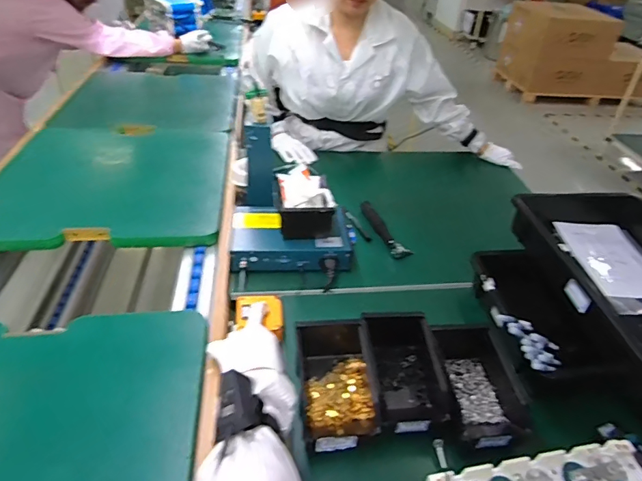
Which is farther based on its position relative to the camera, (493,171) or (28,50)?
(28,50)

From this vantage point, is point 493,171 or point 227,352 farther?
point 493,171

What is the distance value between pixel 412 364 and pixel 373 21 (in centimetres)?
86.6

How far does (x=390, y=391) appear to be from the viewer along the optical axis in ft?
2.237

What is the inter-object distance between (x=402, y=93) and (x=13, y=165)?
97.3 cm

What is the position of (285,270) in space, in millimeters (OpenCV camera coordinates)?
(-67, 58, 867)

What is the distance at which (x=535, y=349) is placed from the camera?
2.103 feet

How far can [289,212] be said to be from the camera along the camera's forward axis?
85.4 centimetres

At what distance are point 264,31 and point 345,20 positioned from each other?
8.65 inches

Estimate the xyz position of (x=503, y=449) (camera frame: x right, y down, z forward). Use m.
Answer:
(0.252, 0.288, 0.610)

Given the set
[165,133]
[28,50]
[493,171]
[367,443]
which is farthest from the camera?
[28,50]

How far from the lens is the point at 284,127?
1320mm

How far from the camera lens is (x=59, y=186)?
3.641 ft

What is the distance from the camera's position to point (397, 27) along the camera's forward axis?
3.736 ft

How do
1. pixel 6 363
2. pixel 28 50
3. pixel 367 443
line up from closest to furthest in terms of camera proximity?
pixel 367 443 → pixel 6 363 → pixel 28 50

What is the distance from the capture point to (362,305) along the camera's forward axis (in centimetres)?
85.4

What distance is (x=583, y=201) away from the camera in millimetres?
926

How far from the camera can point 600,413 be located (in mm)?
655

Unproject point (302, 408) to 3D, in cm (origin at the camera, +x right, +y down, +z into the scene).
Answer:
(-2.4, 23.4, 63.7)

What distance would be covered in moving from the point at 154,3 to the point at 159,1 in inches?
2.22

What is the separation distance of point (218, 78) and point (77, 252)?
984 mm

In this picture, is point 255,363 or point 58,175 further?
point 58,175

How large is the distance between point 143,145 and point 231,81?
1.725ft
